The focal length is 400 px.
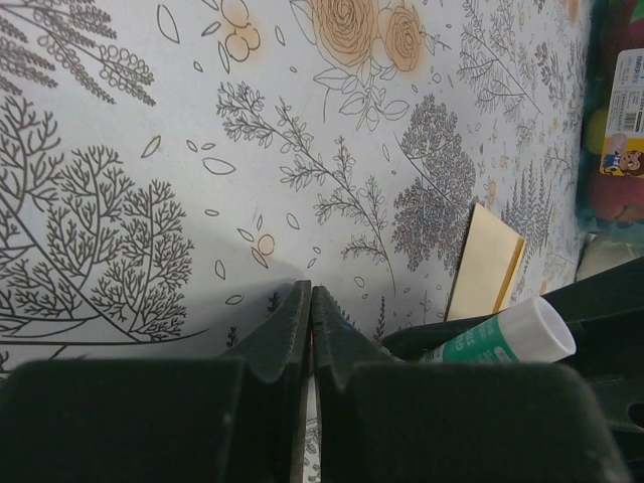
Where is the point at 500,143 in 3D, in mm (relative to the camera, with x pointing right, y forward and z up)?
(130, 274, 71)

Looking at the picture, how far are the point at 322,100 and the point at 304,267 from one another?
0.062 m

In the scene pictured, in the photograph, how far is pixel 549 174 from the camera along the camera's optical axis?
0.374 metres

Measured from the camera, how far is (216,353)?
0.129 m

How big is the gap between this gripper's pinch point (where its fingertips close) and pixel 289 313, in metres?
0.041

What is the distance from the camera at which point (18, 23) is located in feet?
0.263

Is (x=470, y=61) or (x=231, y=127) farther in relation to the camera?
(x=470, y=61)

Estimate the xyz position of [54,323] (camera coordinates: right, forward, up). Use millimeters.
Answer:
(-62, 93, -19)

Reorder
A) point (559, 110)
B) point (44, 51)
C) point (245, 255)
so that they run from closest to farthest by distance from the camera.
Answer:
point (44, 51) < point (245, 255) < point (559, 110)

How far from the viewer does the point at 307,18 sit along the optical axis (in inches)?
5.28

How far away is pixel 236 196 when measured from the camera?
125mm

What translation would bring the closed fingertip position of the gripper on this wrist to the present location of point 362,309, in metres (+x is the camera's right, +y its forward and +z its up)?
(0.024, 0.035, -0.012)

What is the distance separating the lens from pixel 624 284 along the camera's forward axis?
15.7 centimetres

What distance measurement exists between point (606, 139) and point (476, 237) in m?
0.278

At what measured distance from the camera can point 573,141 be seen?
41.8 centimetres

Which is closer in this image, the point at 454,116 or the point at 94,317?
the point at 94,317

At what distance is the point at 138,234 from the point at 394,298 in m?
0.136

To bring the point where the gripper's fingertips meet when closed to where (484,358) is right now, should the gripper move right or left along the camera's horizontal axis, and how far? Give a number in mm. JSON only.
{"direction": "right", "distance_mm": 56}

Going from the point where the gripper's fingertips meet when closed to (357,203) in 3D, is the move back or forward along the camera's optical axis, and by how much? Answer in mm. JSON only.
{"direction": "forward", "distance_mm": 20}

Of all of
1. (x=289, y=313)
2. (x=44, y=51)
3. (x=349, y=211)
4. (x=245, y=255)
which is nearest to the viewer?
(x=44, y=51)

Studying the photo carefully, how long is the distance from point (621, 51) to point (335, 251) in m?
0.413

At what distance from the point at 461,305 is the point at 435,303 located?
0.036 m

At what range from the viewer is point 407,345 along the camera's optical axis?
147 millimetres

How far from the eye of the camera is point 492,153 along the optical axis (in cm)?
26.6

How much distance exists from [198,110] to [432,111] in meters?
0.134

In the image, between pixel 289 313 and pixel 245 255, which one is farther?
pixel 245 255

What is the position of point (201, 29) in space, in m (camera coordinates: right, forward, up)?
(-0.031, 0.108, 0.059)
